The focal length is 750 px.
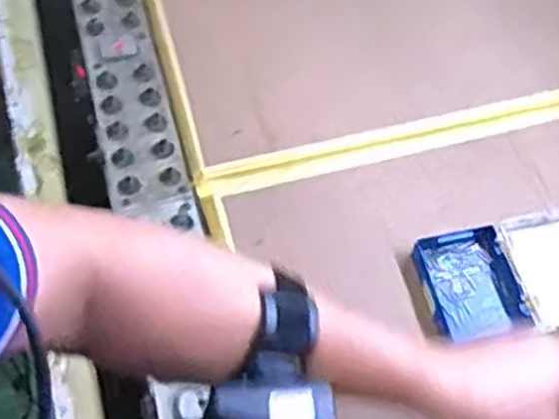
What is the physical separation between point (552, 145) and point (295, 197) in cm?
28.0

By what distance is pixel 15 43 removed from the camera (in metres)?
0.934

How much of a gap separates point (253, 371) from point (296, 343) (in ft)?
0.094

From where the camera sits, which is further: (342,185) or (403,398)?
(342,185)

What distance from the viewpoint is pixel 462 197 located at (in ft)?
2.426

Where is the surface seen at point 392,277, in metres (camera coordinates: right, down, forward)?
(0.106, 0.064, 0.700)

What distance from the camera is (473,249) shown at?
0.703 metres

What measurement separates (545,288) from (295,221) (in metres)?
0.236

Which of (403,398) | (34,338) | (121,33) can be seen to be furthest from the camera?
(121,33)

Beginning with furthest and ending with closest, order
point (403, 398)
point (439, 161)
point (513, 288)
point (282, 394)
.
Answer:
point (439, 161)
point (513, 288)
point (403, 398)
point (282, 394)

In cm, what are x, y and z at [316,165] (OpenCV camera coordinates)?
(3.8, -4.5, 76.6)

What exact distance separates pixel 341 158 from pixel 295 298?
0.359 metres

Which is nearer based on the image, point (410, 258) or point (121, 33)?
point (410, 258)

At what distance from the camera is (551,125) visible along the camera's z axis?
2.600ft

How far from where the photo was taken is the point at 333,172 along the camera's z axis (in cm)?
76.1

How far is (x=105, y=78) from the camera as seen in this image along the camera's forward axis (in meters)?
0.826

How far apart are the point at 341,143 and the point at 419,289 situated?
0.176 meters

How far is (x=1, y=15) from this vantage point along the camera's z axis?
961mm

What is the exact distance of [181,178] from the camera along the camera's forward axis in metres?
0.758

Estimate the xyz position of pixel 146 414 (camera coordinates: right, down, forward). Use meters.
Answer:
(-0.117, 0.181, 0.662)

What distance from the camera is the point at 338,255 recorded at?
70.9 cm

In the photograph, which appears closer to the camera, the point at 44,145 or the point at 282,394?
the point at 282,394

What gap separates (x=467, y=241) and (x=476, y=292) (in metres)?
0.050
